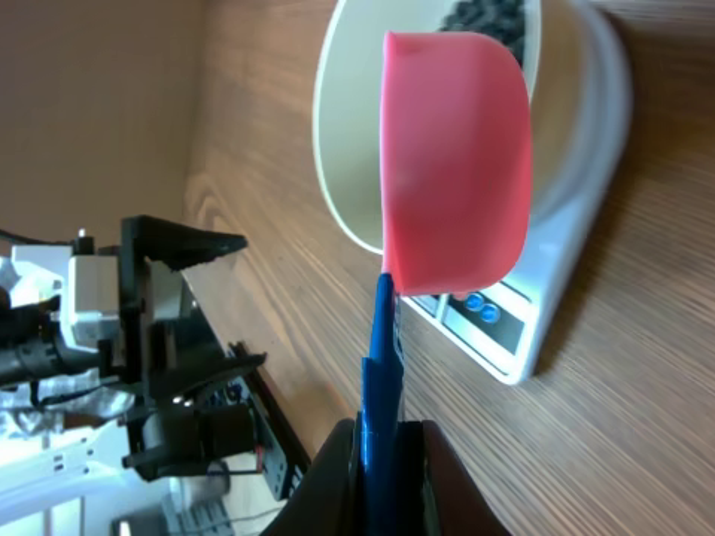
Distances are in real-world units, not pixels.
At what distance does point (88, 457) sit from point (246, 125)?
45.4 centimetres

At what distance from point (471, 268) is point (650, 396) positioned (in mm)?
172

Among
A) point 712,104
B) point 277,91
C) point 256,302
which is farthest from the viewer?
point 256,302

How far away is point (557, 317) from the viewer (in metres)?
0.278

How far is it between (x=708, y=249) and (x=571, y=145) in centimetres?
7.9

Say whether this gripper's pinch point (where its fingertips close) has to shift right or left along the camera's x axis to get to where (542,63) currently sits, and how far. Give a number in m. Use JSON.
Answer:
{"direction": "right", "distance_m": 0.063}

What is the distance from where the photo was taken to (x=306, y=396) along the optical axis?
0.560m

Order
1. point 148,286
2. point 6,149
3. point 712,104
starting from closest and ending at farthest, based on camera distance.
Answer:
point 712,104 → point 148,286 → point 6,149

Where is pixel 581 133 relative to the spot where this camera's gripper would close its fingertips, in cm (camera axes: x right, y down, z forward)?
(10.1, -10.0, 13.0)

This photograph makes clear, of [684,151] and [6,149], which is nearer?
[684,151]

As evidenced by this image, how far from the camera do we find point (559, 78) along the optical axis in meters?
0.190

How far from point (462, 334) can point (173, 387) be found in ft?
0.639

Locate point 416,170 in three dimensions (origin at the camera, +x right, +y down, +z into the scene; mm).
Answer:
(15, -24, 120)

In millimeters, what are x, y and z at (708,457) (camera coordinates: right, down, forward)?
(163, 88, 212)

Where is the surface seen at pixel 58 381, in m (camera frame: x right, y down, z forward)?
(-0.221, 0.085, 0.373)

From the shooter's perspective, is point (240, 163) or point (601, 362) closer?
point (601, 362)

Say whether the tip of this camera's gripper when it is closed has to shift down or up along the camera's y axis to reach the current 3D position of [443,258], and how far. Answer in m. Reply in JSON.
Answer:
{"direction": "up", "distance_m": 0.037}

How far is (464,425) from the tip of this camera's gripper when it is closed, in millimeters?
272

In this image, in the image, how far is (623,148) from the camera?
0.241m

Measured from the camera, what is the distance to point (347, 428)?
0.086m

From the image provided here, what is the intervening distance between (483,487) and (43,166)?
87.1 cm

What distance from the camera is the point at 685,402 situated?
8.64 inches

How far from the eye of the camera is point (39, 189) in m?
0.864

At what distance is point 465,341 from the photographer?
320mm

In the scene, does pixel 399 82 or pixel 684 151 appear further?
pixel 684 151

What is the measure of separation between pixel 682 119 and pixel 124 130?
891mm

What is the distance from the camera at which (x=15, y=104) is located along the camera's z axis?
0.796m
